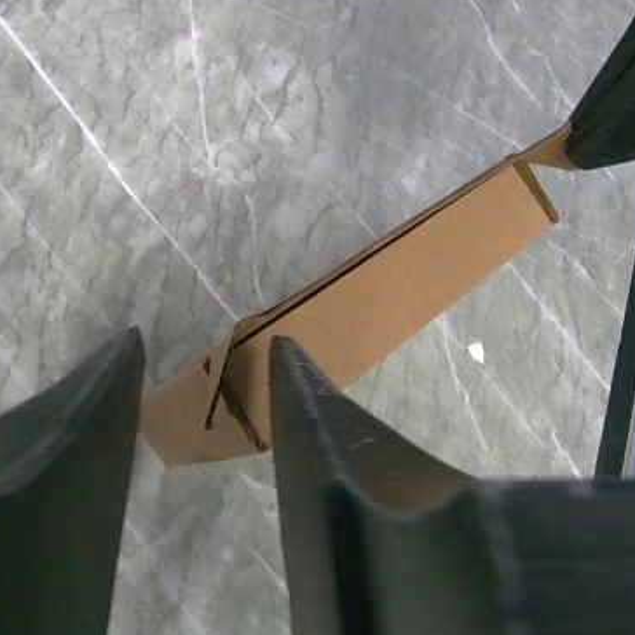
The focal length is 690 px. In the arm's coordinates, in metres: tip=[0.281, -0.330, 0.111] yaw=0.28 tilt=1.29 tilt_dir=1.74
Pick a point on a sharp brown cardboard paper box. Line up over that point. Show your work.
Sharp brown cardboard paper box: pixel (208, 414)
Going straight down, the gripper lands at: (121, 421)
Offset right in the picture ≈ 0.011 m
Offset up in the picture ≈ -0.008 m
Picture right, in the arm's axes = (cos(yaw), sin(yaw)) = (cos(0.28), sin(0.28)) = (0.961, 0.276)
Picture up, in the arm's axes = (-sin(yaw), cos(yaw)) = (-0.276, 0.961)
Move = offset right × picture right + offset up × picture up = 0.011 × (0.961, 0.276) + (-0.008) × (-0.276, 0.961) = (0.013, -0.005) m
Target = tip + move = (0.281, -0.330) + (0.013, -0.005) = (0.294, -0.335) m
Distance to move = √(0.013² + (-0.005)²) = 0.014 m
Lined up before moving (within 0.02 m)? 0.014 < 0.02, so yes
